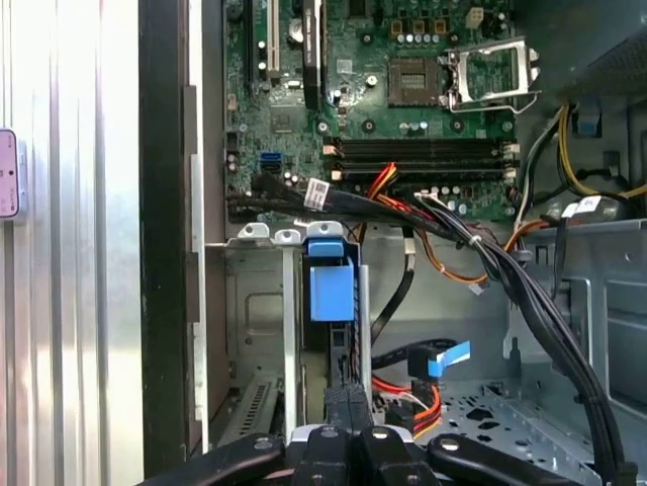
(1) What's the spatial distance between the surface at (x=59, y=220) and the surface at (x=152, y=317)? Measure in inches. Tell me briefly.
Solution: The surface at (x=152, y=317) lies at a distance from the surface at (x=59, y=220) of about 9.3 inches.
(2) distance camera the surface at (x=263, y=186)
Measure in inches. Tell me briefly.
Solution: Looking through the camera, the surface at (x=263, y=186) is about 11.5 inches away.
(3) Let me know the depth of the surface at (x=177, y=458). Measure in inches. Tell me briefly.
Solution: The surface at (x=177, y=458) is at a depth of 6.9 inches.
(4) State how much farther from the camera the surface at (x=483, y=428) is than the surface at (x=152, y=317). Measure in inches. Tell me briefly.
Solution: The difference in camera distance, the surface at (x=483, y=428) minus the surface at (x=152, y=317), is 4.1 inches.
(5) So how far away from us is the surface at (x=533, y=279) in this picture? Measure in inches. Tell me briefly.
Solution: In this image, the depth of the surface at (x=533, y=279) is roughly 10.3 inches.
